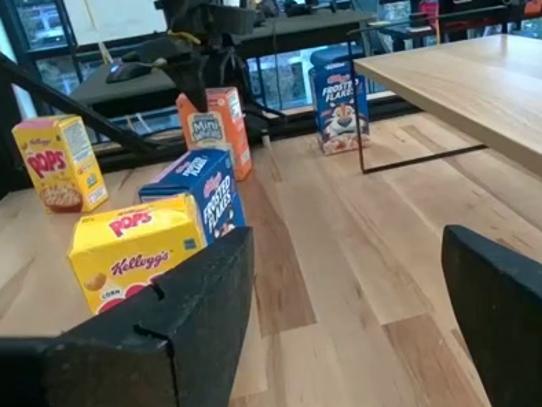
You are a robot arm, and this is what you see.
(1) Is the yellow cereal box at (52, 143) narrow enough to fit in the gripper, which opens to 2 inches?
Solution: no
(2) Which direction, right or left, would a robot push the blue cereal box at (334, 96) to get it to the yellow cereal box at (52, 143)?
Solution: left
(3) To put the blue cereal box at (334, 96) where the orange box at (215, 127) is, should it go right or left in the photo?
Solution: left
